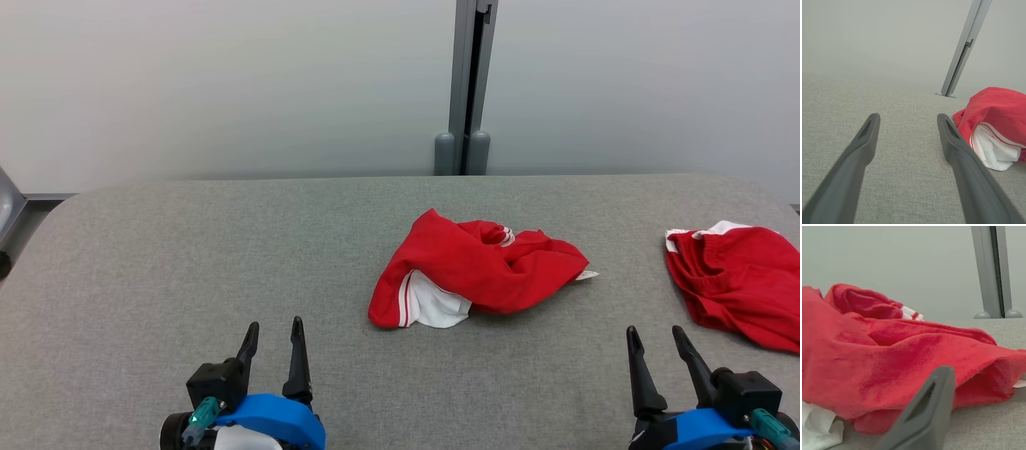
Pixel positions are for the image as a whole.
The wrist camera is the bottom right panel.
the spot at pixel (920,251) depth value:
74 centimeters.
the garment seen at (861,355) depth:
23 centimeters.
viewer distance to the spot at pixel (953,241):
70 centimeters.
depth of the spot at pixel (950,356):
25 centimeters.
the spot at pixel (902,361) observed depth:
24 centimeters.
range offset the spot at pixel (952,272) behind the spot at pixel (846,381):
50 centimeters.
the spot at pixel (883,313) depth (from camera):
28 centimeters.
